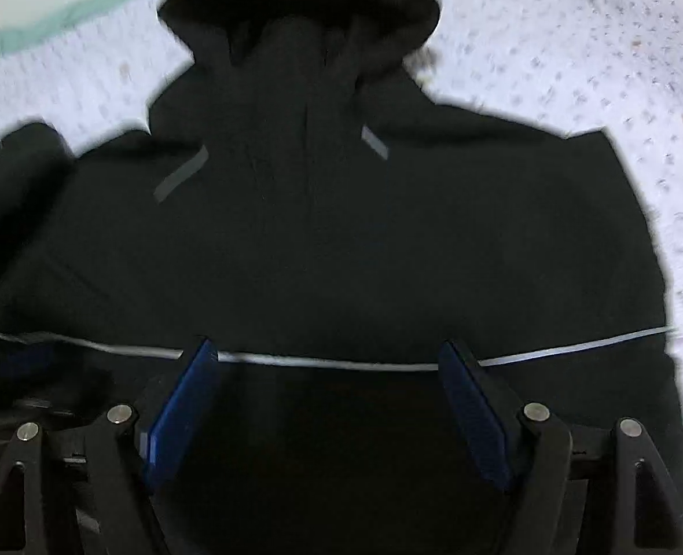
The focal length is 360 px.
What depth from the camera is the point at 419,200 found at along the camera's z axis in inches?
8.43

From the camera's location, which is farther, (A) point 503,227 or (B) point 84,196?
(B) point 84,196

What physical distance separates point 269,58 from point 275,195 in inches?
6.57

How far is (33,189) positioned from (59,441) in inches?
10.29

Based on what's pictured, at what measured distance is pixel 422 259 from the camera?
7.64 inches

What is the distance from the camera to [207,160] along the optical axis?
24.2cm

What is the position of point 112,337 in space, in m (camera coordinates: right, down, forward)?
(-0.140, 0.039, 0.183)

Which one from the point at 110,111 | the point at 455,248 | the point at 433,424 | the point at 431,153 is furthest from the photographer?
the point at 110,111

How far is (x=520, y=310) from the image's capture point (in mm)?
173

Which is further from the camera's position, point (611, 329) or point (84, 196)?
point (84, 196)

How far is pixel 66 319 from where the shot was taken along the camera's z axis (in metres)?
0.19

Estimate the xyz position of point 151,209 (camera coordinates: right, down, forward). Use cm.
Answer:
(-13.8, -4.7, 22.7)

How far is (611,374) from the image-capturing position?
144mm

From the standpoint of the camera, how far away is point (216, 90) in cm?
25.8

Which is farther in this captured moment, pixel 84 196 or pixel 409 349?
pixel 84 196

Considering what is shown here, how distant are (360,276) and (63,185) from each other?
0.27 metres

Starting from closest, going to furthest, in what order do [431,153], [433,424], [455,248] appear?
[433,424] < [455,248] < [431,153]

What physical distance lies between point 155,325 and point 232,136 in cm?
15.0

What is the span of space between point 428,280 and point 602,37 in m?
0.55

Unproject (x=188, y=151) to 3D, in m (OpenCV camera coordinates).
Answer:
(-0.119, -0.097, 0.245)

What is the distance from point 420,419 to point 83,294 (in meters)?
0.22

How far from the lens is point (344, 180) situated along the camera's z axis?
223mm

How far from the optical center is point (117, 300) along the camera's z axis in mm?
195
